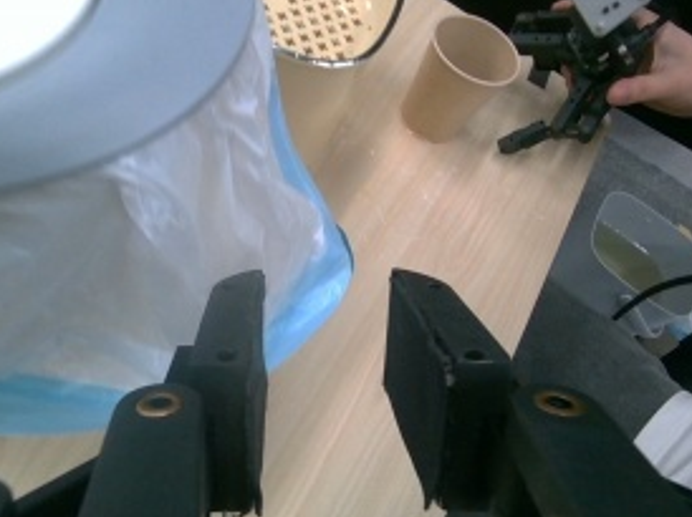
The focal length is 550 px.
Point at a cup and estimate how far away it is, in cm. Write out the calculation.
Position in the image: (440, 94)
Endpoints: (423, 64), (491, 97)
Size in pixels = √((491 − 423)² + (97 − 64)²) = 76 px
Actual size ≈ 5.7 cm
Distance = focal length × actual size ÷ size in pixels = 550 × 5.7 ÷ 76 = 41.2 cm
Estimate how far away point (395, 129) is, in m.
0.470
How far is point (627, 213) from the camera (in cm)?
100.3
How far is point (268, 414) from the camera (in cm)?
33.9
